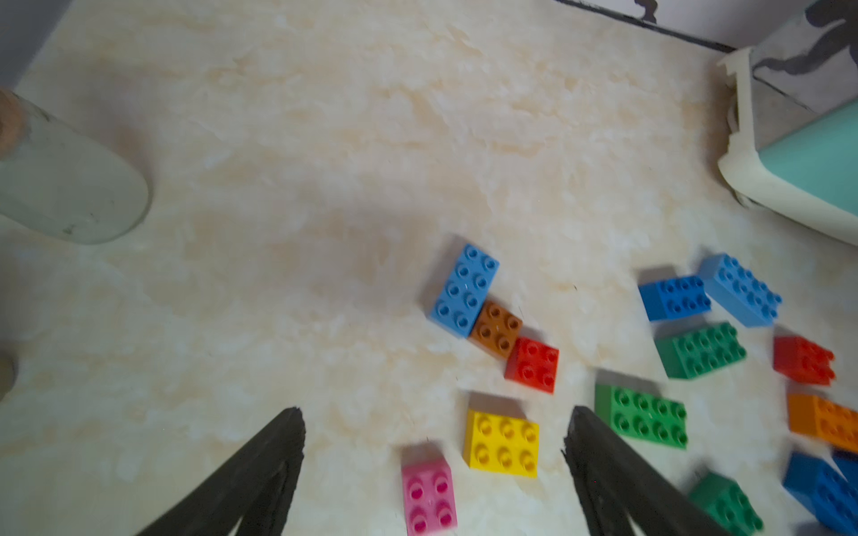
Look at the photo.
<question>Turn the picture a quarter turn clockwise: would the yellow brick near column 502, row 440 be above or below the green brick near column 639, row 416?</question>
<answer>above</answer>
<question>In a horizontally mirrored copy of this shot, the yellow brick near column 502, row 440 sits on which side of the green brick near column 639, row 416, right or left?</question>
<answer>right</answer>
